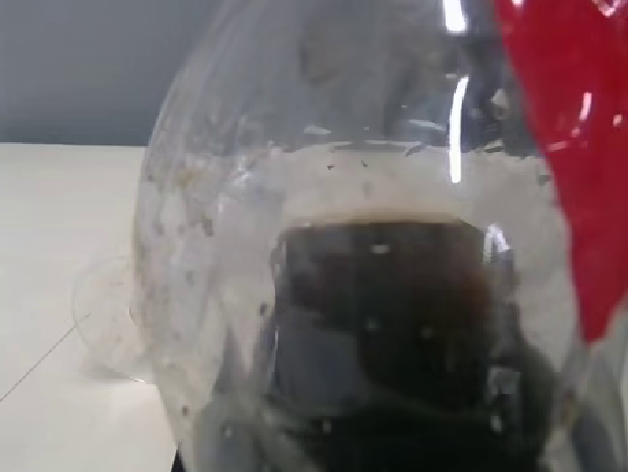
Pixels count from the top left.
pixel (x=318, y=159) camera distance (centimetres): 20.1
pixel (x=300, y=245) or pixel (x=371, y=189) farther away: pixel (x=371, y=189)
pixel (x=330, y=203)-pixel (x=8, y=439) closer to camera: pixel (x=330, y=203)
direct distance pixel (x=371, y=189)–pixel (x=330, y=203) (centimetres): 1.7
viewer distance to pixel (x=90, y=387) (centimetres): 26.7
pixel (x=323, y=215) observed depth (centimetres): 18.1
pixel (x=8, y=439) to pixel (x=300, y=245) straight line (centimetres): 19.2
